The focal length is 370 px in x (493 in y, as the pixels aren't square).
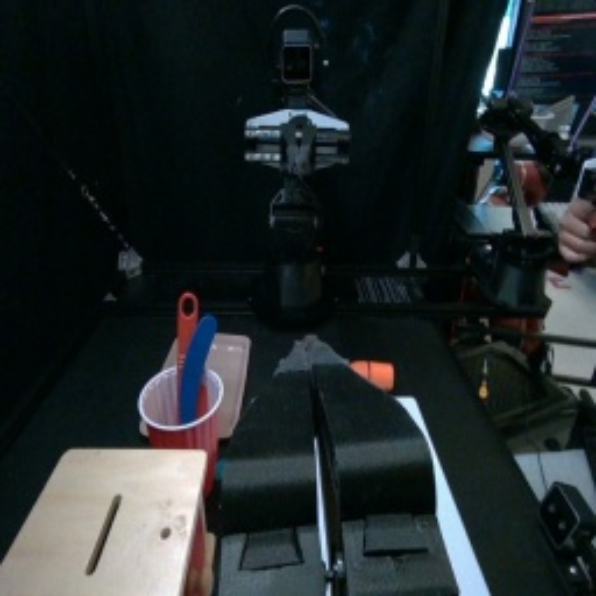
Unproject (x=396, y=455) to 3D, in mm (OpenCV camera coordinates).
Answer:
(20, 24, 75)

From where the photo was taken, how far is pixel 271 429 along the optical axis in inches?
3.33

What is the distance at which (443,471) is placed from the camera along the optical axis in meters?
0.072

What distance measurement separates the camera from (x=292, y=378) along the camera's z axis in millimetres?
110

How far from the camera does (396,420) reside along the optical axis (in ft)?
0.279

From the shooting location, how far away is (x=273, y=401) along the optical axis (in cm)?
9.7

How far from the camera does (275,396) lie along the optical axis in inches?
3.90

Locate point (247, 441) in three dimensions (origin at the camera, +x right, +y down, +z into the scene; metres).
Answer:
(-0.011, 0.024, 0.081)

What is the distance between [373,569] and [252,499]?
25 millimetres

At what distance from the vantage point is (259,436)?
3.23 inches

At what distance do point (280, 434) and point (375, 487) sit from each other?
2.3 cm

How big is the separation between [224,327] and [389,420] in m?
0.642

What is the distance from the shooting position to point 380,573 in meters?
0.065

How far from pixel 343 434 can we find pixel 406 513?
0.74 inches

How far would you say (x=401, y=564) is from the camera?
67 millimetres

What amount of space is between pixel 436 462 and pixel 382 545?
0.016 metres

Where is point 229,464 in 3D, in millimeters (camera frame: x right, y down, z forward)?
(-14, 25, 74)
